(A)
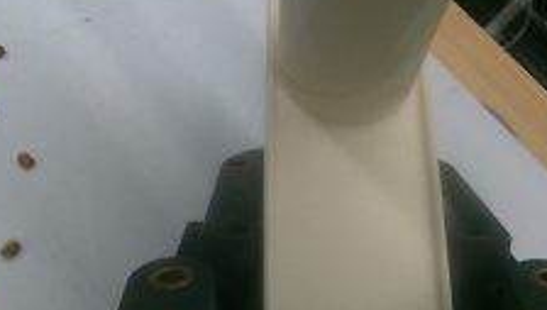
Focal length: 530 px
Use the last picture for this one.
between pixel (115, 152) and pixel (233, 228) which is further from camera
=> pixel (115, 152)
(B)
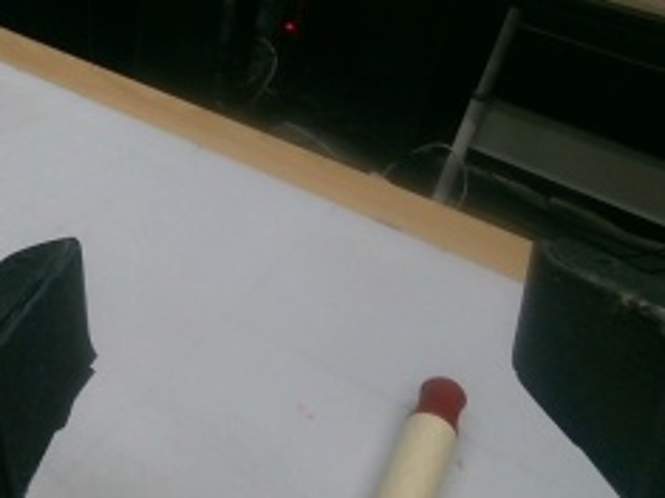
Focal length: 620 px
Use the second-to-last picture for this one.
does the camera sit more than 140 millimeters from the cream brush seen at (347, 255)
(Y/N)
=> N
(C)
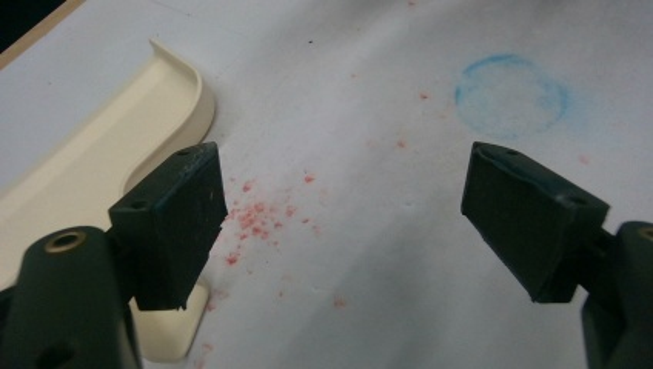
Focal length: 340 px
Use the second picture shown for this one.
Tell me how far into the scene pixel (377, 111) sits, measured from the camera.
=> about 1894 millimeters
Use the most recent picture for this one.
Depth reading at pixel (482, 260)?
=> about 122 millimeters
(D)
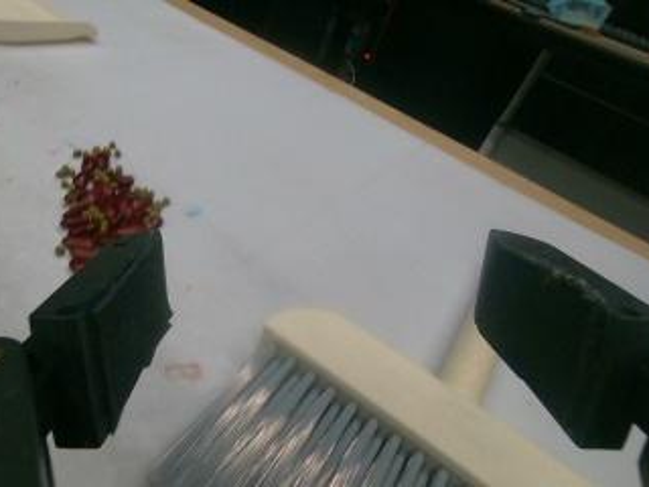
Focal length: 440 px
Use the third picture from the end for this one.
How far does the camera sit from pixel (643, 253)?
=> about 1929 millimeters
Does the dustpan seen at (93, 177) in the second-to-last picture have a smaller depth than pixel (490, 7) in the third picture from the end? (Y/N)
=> Y
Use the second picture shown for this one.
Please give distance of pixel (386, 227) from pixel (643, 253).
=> about 1726 millimeters
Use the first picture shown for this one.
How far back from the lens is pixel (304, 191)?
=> about 83 millimeters
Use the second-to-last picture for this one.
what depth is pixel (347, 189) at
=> about 151 millimeters
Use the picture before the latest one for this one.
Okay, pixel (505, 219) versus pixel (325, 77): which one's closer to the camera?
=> pixel (505, 219)
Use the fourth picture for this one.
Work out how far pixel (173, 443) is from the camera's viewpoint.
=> about 153 millimeters
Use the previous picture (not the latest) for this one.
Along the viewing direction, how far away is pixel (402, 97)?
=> about 166 millimeters
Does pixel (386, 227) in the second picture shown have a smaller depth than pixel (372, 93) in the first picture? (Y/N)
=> N
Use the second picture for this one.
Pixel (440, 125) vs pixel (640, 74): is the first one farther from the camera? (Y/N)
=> Y
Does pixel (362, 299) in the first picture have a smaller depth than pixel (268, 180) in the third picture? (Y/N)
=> Y
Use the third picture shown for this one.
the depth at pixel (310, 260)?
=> about 141 millimeters
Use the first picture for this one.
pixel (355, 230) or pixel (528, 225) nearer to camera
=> pixel (355, 230)
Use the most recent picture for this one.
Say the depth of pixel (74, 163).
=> about 251 millimeters
